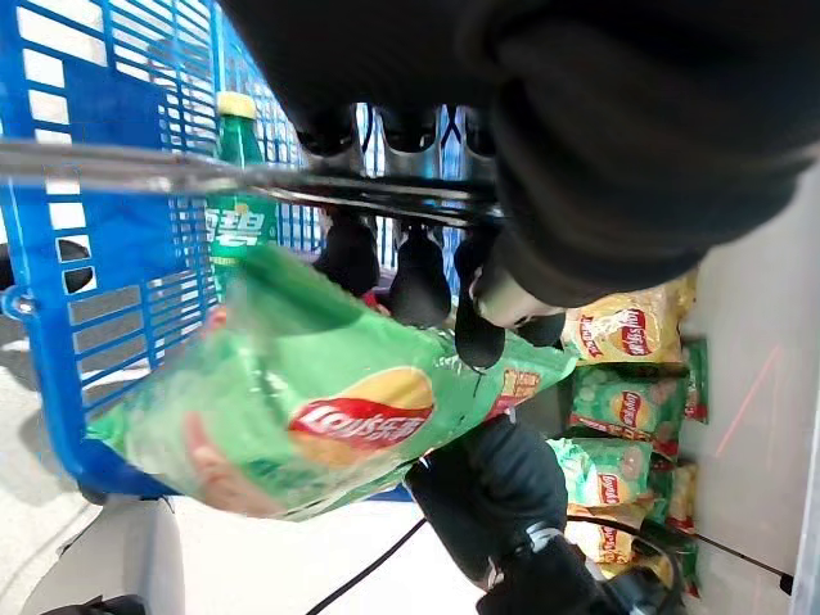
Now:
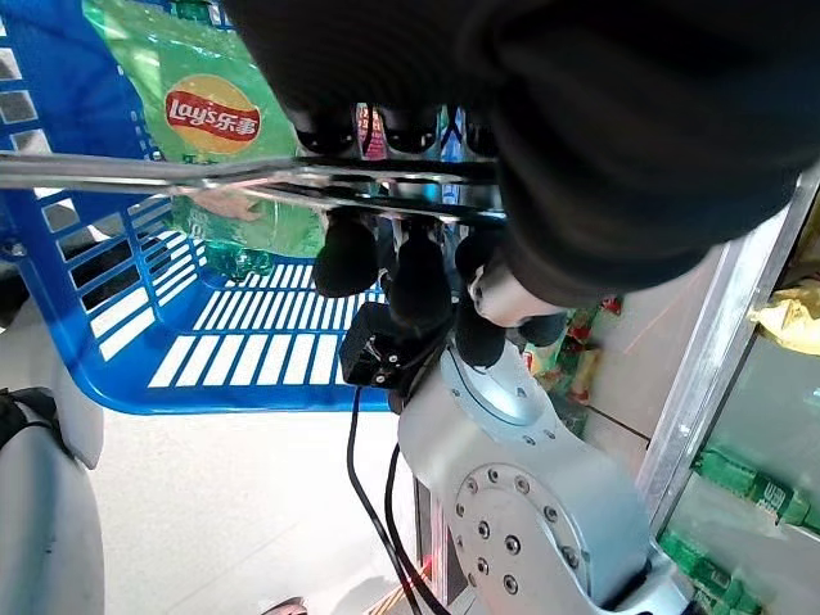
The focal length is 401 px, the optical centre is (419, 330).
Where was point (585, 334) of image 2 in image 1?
[674, 449]
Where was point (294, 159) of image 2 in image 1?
moved
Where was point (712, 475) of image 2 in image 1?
out of view
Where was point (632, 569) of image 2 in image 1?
out of view
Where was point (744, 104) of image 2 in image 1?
on the gripper
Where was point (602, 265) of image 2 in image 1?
on the gripper
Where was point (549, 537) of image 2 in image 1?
out of view
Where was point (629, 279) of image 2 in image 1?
on the gripper
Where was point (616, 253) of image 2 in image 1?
on the gripper
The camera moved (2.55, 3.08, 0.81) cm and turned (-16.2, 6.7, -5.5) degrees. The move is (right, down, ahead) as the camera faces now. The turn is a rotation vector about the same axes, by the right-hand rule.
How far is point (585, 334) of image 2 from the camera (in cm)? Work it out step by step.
Match in image 1: (674, 449)
Lens distortion: small
Without the rotation = (674, 449) rotated by (16.2, -6.7, 5.5) degrees = (597, 348)
Shift in y = 348 - 334 = 14 px
Pixels from centre = 348 - 330 = 18 px
Depth = (focal length · move down - pixels from centre · move ahead) / shift = (401 · 3.08 - 18 · 0.81) / 14 = (1235.08 - 14.58) / 14 = 1220.5 / 14 = 87.2 cm
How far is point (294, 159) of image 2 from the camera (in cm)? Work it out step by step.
Match in image 1: it moved, so can't triangulate
Depth ≈ 10.8 cm
